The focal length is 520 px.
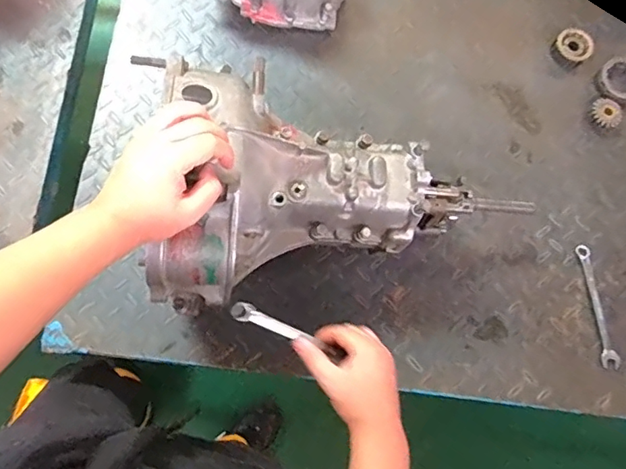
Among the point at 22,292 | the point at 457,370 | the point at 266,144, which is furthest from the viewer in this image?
the point at 457,370

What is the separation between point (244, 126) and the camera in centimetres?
52.9

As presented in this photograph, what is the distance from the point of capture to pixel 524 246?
0.793 m

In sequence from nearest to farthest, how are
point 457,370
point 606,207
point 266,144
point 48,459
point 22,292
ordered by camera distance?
point 22,292 → point 48,459 → point 266,144 → point 457,370 → point 606,207

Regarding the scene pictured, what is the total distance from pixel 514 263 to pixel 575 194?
14.5 centimetres

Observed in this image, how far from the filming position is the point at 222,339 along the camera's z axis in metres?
0.714

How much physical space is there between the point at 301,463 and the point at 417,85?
960mm

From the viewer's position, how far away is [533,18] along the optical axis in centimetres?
87.8

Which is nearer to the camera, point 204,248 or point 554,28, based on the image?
point 204,248

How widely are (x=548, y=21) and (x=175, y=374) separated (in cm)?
113.0

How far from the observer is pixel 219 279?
0.504 m

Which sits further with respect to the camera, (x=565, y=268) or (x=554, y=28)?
(x=554, y=28)

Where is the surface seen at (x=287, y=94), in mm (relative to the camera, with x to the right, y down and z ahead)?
(-42, -223, 824)

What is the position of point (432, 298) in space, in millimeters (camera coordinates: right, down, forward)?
(170, 93, 759)

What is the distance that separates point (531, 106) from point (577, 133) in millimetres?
81

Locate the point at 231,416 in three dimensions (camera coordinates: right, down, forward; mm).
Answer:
(-213, 476, 1346)

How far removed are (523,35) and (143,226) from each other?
72.9cm

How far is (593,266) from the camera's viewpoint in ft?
2.579

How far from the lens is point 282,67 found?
838mm

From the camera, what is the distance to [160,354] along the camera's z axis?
70.7 centimetres

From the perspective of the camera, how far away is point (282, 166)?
568 millimetres

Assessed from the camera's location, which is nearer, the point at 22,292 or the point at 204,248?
the point at 22,292

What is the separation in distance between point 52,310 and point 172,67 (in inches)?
11.36
